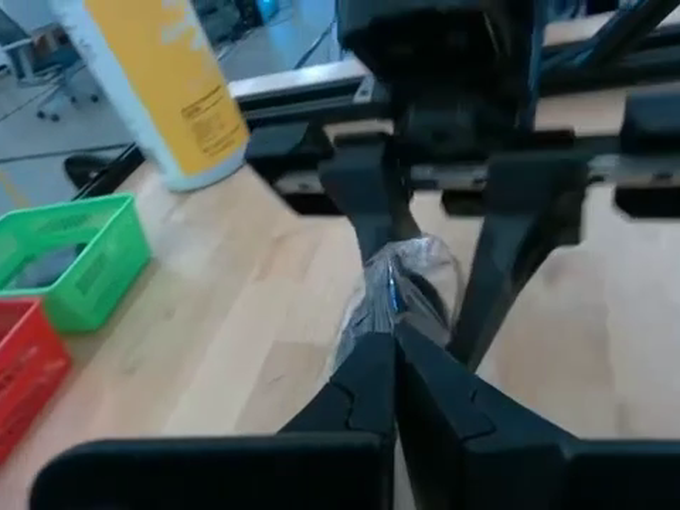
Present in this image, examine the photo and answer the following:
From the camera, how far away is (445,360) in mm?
84

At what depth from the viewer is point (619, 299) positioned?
244 millimetres

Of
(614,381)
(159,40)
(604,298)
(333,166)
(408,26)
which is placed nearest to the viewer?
(408,26)

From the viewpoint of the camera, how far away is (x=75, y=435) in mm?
285

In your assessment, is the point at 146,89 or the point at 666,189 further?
the point at 146,89

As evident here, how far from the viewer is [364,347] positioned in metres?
0.091

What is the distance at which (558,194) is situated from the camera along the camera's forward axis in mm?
142

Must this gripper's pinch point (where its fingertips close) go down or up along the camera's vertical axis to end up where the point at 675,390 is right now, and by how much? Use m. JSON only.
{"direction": "down", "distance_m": 0.040}

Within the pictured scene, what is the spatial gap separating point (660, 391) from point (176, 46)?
1.414ft

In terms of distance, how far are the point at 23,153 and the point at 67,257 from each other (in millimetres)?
4046

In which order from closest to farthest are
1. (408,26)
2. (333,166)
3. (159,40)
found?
1. (408,26)
2. (333,166)
3. (159,40)

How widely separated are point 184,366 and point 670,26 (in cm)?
51.0

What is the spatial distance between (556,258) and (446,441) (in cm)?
24.4

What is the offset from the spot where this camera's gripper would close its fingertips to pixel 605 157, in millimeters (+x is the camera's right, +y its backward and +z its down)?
(70, -30, -50)

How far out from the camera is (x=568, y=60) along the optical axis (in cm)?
40.7

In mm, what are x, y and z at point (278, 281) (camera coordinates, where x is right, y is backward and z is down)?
(-45, -337, 19)

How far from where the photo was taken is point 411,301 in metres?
0.129

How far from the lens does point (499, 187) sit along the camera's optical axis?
0.148 meters

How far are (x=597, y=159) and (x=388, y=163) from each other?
71mm

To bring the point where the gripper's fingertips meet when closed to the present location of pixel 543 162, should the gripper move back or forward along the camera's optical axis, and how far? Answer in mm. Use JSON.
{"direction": "forward", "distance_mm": 31}

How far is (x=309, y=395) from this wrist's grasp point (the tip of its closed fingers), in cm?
16.1

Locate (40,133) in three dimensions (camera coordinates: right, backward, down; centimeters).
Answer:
(-253.1, -389.4, -102.3)

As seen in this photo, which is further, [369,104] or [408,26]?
[369,104]

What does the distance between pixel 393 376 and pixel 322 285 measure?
0.242 meters

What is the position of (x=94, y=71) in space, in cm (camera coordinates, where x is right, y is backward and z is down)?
(-21.9, -41.2, -16.4)

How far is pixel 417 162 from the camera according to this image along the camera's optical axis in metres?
0.181

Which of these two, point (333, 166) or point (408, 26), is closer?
point (408, 26)
